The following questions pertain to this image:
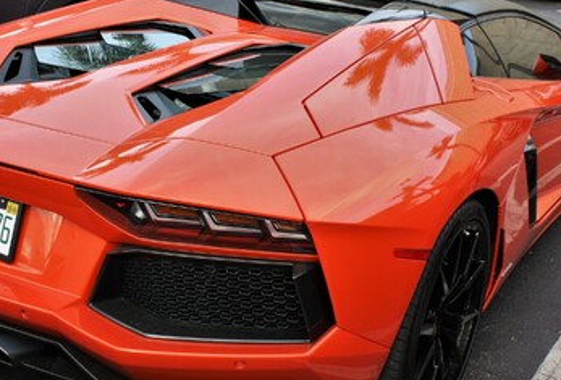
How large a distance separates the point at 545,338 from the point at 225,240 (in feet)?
6.49

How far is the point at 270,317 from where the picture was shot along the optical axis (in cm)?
236

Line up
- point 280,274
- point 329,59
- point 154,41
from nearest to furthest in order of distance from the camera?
point 280,274, point 329,59, point 154,41

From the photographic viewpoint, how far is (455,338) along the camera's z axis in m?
3.07

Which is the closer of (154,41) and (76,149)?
(76,149)

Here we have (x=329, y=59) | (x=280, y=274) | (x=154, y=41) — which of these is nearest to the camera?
(x=280, y=274)

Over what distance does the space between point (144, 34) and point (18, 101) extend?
987mm

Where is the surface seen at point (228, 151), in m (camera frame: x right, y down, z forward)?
(-0.14, -0.10, 2.40)

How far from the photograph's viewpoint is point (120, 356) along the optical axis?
7.44 feet

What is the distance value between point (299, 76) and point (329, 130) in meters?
0.30

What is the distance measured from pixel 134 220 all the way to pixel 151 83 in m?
0.76

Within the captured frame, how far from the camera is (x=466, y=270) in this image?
3.03 meters

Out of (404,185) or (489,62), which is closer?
(404,185)

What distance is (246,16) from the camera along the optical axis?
3.91m

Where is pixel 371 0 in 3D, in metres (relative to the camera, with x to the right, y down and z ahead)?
(0.40, -0.83, 3.93)

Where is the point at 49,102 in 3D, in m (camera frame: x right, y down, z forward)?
(-0.71, -0.27, 2.73)

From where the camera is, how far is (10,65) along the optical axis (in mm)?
3285

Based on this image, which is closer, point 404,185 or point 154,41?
point 404,185

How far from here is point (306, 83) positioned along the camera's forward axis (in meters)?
2.77

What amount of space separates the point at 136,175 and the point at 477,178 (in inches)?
45.5

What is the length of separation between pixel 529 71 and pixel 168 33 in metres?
1.60

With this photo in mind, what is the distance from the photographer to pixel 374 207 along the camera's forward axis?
2418mm

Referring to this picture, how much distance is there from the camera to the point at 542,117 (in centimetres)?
376
